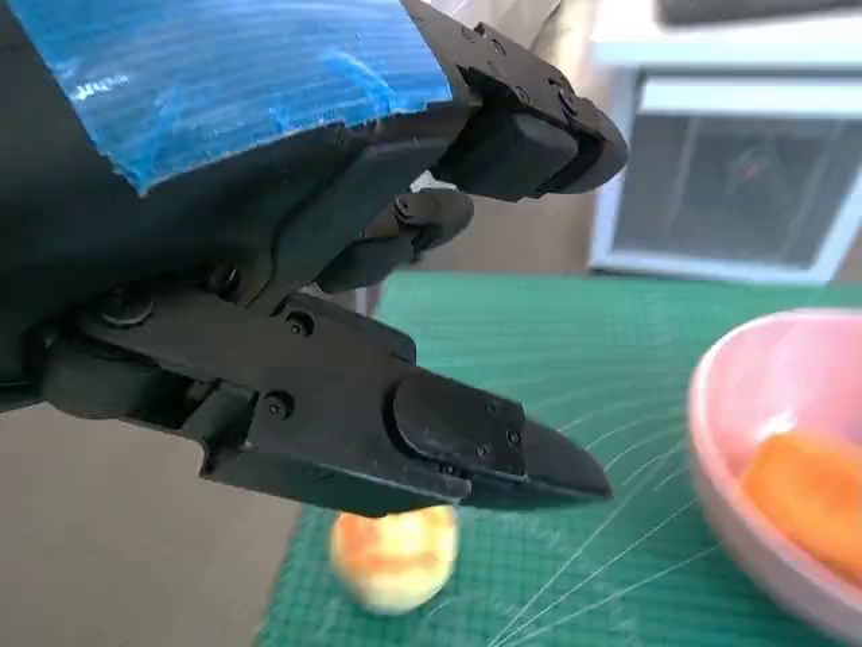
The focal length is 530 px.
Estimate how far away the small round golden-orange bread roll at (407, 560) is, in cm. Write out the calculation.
Real span ≈ 6.9 cm
Edge pixels: (333, 566), (456, 557)
Apparent span = √((456 - 333)² + (566 - 557)²) = 123 px
Distance from the camera = focal length · real span / apparent span = 530 · 6.9 / 123 = 29.7 cm
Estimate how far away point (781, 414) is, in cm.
34.6
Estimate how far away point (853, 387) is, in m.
0.334
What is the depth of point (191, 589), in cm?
33.3
